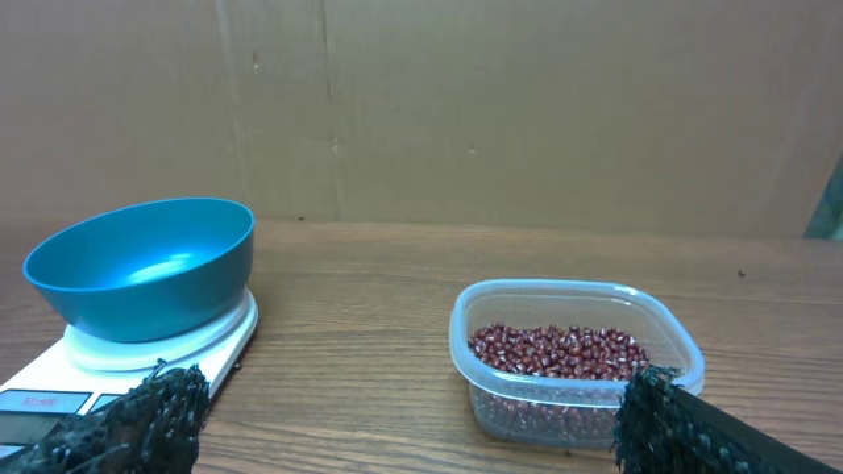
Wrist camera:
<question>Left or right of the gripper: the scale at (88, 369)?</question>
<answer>left</answer>
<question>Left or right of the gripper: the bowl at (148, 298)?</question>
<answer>left</answer>
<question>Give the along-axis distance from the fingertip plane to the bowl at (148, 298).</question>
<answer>about 18.0 cm</answer>
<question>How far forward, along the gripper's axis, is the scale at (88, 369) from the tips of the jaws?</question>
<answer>about 17.5 cm</answer>
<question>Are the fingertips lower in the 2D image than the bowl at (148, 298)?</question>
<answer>yes</answer>
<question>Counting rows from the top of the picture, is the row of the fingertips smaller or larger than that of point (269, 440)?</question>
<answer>smaller</answer>
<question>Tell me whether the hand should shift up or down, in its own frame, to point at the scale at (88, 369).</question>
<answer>down</answer>
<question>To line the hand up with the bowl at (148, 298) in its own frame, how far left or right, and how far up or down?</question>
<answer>left: 19.1 cm, then down: 9.3 cm</answer>
